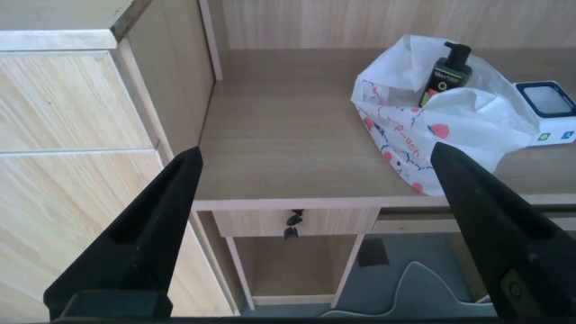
[INFO] depth to point x=386, y=256 (inches): 44.9
[INFO] point x=293, y=269 camera distance (inches): 38.0
[INFO] front-most of point x=67, y=301, point x=49, y=148: point x=67, y=301
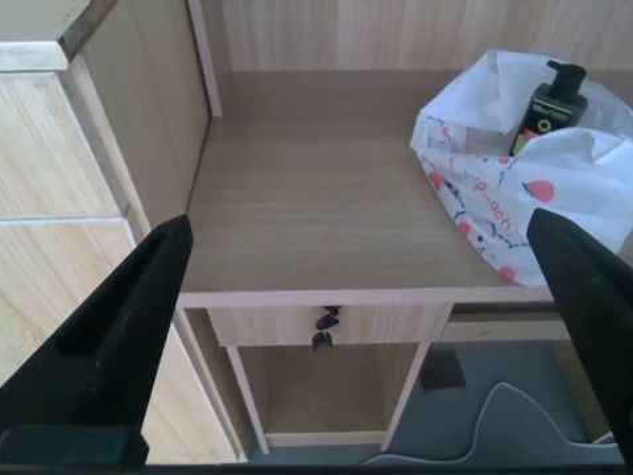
[INFO] depth to point x=222, y=102 (inches): 26.2
[INFO] point x=74, y=151 camera distance (inches): 12.8
[INFO] front-most of point x=430, y=408, point x=600, y=306: point x=600, y=306
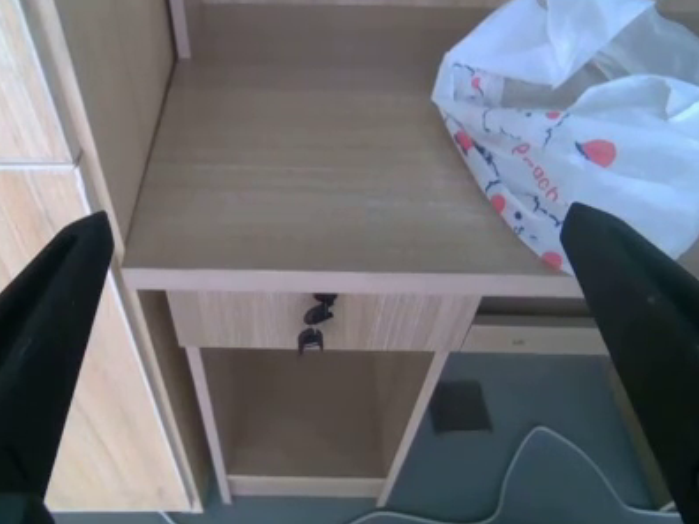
[INFO] depth to point x=436, y=219 (inches): 21.4
[INFO] point x=472, y=381 camera distance (inches): 49.0
[INFO] front-most of point x=142, y=281, point x=369, y=14: point x=142, y=281
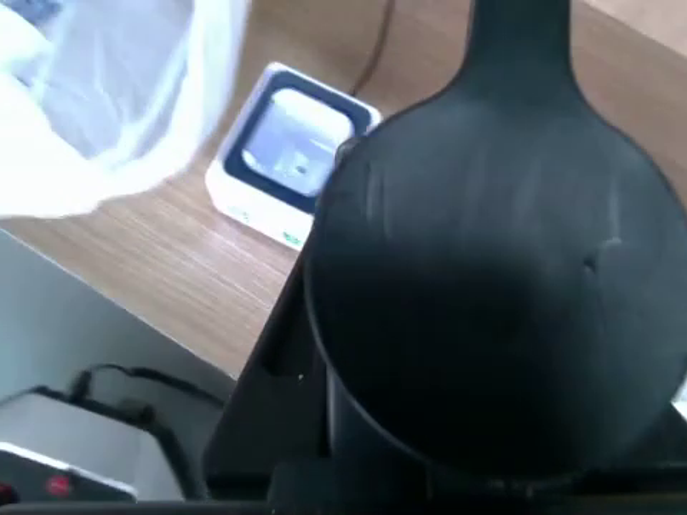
[INFO] depth to point x=219, y=90 (inches): 14.7
[INFO] point x=211, y=228 camera distance (inches): 15.2
[INFO] front-most of point x=269, y=196, point x=626, y=29: point x=269, y=196
